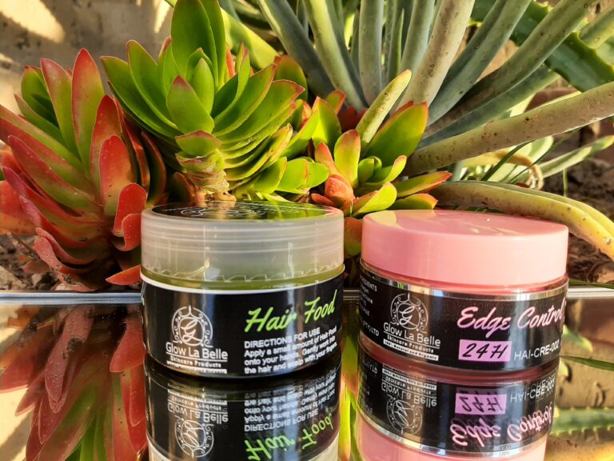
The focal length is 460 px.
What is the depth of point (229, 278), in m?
0.147
